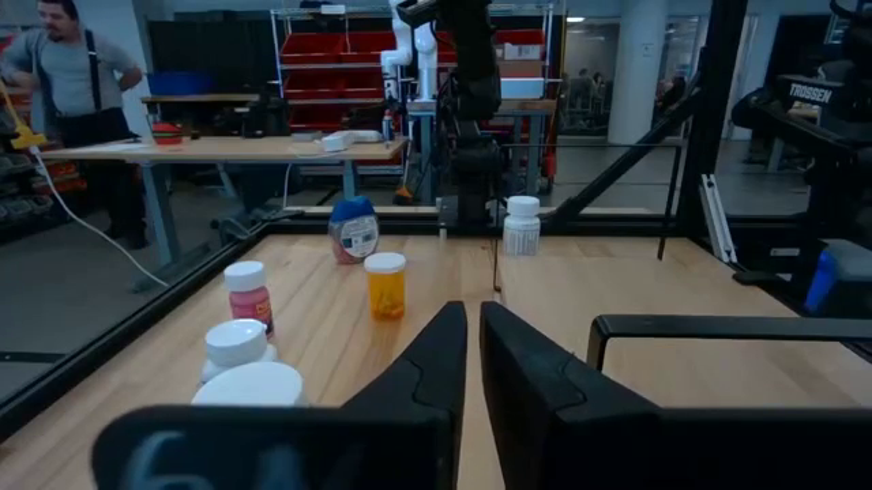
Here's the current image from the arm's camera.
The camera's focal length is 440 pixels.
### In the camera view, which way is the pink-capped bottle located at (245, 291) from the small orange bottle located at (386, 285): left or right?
left

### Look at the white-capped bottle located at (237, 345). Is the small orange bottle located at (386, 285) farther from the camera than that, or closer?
farther

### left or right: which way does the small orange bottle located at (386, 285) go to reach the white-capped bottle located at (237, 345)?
left

